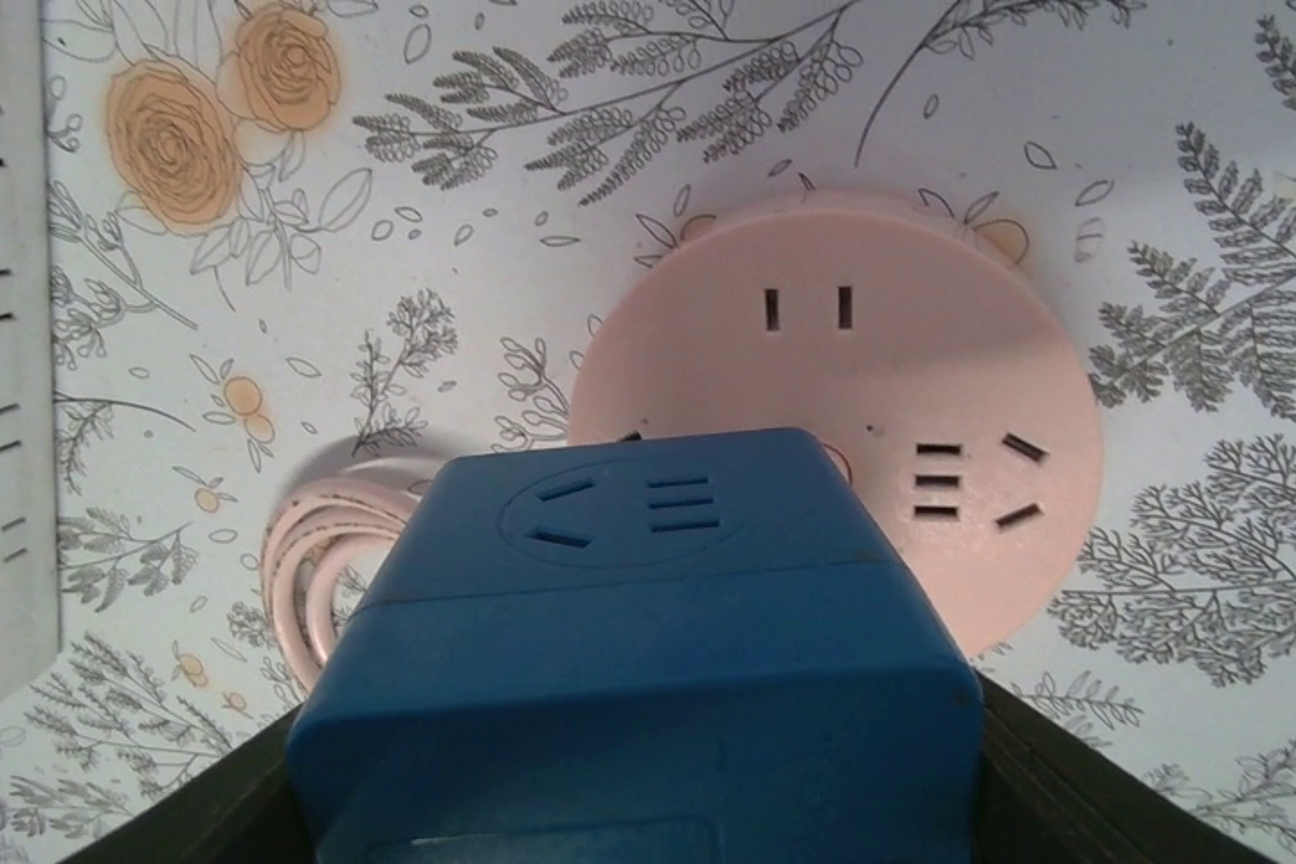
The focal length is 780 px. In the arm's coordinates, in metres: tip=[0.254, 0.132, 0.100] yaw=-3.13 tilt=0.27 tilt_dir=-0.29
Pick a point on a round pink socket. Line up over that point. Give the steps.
Round pink socket: pixel (837, 319)
Where the gripper would land: (770, 444)
Error right in the picture: about 0.015 m
Error up in the picture: about 0.036 m
Picture right, in the arm's axes = (cos(yaw), sin(yaw)) = (cos(-3.13), sin(-3.13)) = (-1.000, -0.012)
Picture up, in the arm's axes = (-sin(yaw), cos(yaw)) = (0.012, -1.000)
Move = error right * picture right + error up * picture up = 0.015 * (-1.000, -0.012) + 0.036 * (0.012, -1.000) = (-0.015, -0.036) m
New position = tip + move = (0.254, 0.132) + (-0.015, -0.036) = (0.239, 0.096) m
Length of the move = sqrt((-0.015)^2 + (-0.036)^2) = 0.039 m
Already lined up (within 0.02 m)? 0.039 >= 0.02, so no
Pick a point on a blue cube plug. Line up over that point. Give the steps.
Blue cube plug: pixel (647, 679)
Where the gripper would land: (770, 444)
Error right in the picture: about 0.005 m, ignoring height (the point only appears left of the landing spot because of the viewpoint)
Error up in the picture: about 0.022 m, ignoring height (the point only appears below the landing spot because of the viewpoint)
Picture right, in the arm's axes = (cos(yaw), sin(yaw)) = (cos(-3.13), sin(-3.13)) = (-1.000, -0.012)
Picture up, in the arm's axes = (-sin(yaw), cos(yaw)) = (0.012, -1.000)
Move = error right * picture right + error up * picture up = 0.005 * (-1.000, -0.012) + 0.022 * (0.012, -1.000) = (-0.005, -0.022) m
New position = tip + move = (0.254, 0.132) + (-0.005, -0.022) = (0.249, 0.110) m
Length of the move = sqrt((-0.005)^2 + (-0.022)^2) = 0.023 m
Already lined up (within 0.02 m)? 0.023 >= 0.02, so no
